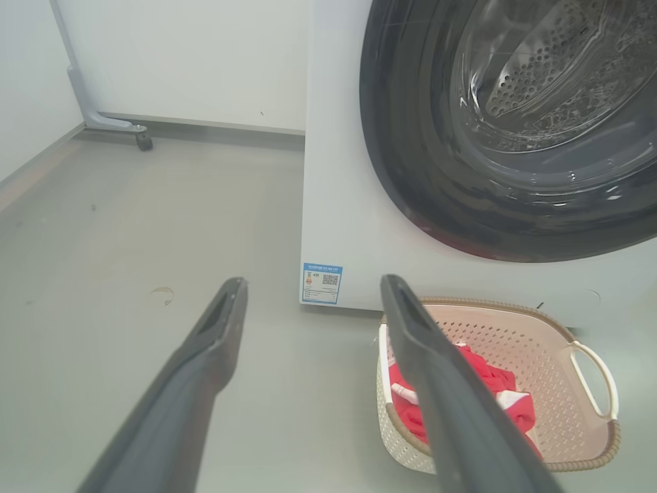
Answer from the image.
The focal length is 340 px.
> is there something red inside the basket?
yes, there is
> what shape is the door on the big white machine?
round
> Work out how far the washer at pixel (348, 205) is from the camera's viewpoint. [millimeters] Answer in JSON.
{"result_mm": 484}
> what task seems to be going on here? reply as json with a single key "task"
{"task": "doing laundry"}
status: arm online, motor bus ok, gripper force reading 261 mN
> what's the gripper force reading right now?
261 mN
